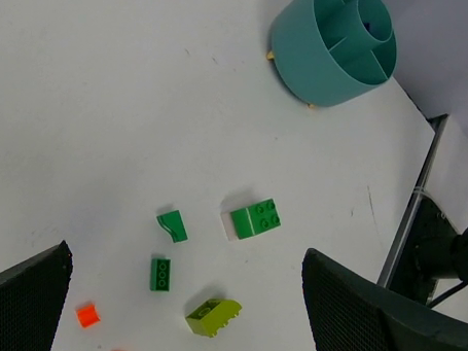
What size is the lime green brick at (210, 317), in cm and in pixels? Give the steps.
Real size ~ 5.0 cm
Opposite edges: (193, 332), (231, 300)
Size in the image = sqrt((231 - 193)**2 + (332 - 300)**2) = 50 px
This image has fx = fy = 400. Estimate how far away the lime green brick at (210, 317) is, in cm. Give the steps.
Depth = focal length * real size / size in the image = 400 * 5.0 / 50 = 40.0 cm
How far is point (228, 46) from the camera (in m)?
0.499
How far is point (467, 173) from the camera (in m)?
0.719
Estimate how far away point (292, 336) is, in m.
0.474
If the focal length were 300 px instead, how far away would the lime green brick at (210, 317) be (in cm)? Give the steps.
Depth = focal length * real size / size in the image = 300 * 5.0 / 50 = 30.0 cm
